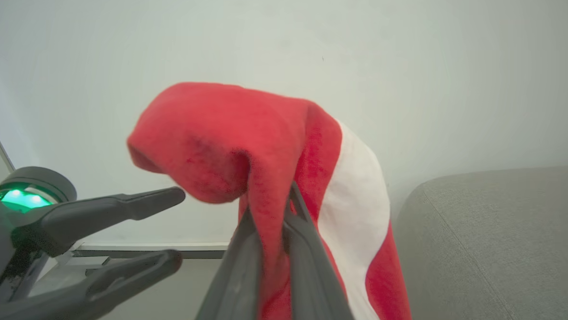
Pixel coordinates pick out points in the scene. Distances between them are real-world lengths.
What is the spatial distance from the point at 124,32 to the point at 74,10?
0.132 meters

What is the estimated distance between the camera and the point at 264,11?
48.8cm

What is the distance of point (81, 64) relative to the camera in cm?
57.3

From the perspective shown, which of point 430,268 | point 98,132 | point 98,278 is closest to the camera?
point 98,278

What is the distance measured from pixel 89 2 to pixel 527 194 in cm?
92.4

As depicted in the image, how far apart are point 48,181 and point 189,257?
0.769 meters

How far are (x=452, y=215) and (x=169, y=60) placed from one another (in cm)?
65.3

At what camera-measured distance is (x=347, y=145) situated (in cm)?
12.0

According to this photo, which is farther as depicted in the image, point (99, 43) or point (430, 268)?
point (99, 43)

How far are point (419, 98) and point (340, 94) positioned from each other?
0.178m

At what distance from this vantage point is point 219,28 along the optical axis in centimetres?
51.1

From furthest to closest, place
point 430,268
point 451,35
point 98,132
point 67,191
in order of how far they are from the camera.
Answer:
1. point 98,132
2. point 451,35
3. point 430,268
4. point 67,191

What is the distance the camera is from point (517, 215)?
30.6cm

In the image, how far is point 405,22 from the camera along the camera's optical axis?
471 millimetres

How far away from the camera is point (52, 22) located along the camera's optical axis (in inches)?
21.07

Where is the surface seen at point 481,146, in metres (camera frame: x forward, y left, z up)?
(0.555, -0.477, 0.032)

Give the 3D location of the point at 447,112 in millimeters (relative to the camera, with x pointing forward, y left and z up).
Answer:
(533, -376, 109)

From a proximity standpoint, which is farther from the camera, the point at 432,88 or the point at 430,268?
the point at 432,88

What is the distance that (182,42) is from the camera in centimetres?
53.0

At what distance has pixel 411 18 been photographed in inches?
18.37

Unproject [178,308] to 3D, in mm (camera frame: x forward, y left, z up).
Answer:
(639, 297, -415)

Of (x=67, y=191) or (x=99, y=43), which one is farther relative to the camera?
(x=99, y=43)

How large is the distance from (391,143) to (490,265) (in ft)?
1.147
